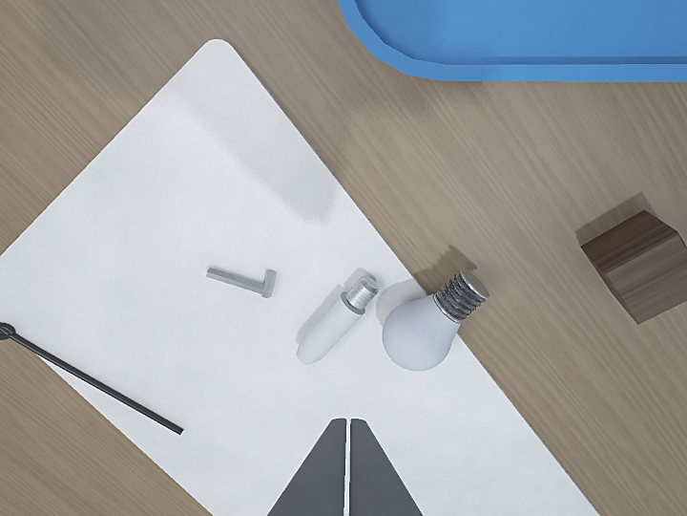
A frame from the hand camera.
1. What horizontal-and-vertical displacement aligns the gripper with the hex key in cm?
5.1 cm to the left; 1.3 cm up
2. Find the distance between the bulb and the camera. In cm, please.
19.2 cm
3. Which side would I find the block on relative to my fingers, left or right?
right
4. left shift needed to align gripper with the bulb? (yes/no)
no
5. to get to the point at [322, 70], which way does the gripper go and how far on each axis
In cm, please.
1.2 cm to the left; 10.7 cm up; 8.3 cm forward
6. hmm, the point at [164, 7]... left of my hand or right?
left
